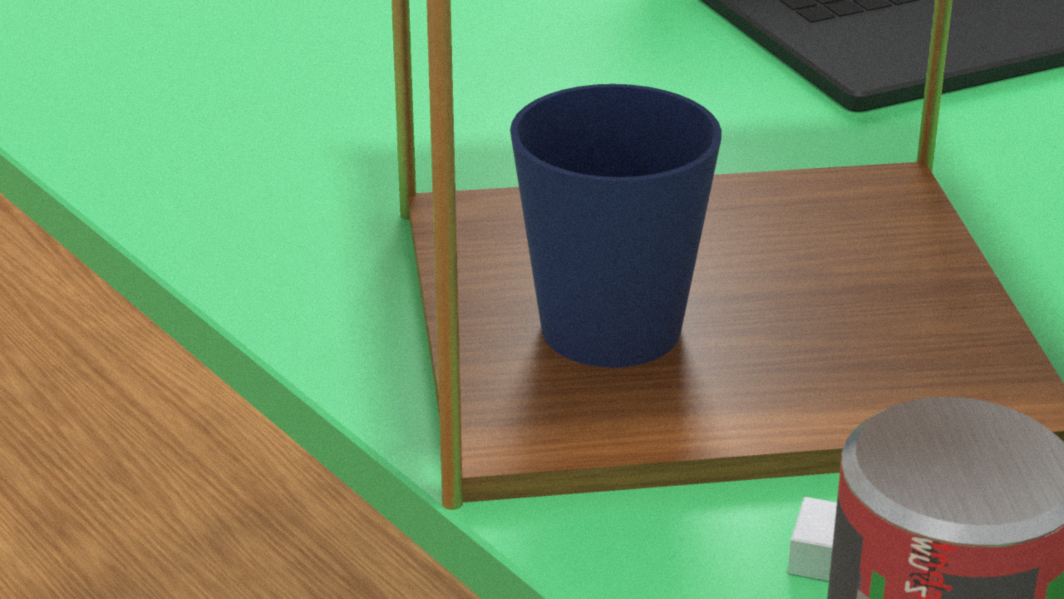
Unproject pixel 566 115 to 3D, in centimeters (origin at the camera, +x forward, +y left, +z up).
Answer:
(84.0, -1.4, 7.7)

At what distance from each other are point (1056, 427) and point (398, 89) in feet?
1.098

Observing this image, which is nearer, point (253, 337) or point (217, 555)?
point (253, 337)

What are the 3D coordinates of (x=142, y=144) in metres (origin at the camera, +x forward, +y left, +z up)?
(1.027, 0.200, 0.080)

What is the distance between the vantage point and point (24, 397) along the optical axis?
2.178 m

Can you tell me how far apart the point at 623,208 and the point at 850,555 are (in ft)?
0.683

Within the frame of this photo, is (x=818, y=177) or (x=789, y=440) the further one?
(x=818, y=177)

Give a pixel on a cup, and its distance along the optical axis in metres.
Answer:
(613, 227), 0.785 metres

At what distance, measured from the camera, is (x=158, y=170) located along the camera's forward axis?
100.3 centimetres

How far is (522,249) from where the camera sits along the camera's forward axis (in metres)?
0.914

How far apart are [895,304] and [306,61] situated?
395 mm

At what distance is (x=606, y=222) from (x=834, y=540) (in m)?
0.197

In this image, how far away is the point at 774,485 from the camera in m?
0.783

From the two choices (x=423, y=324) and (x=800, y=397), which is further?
(x=423, y=324)

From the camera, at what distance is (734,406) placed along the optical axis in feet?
2.650

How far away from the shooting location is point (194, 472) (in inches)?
81.22

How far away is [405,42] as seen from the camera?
2.993 ft

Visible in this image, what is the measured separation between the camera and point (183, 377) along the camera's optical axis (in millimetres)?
2210
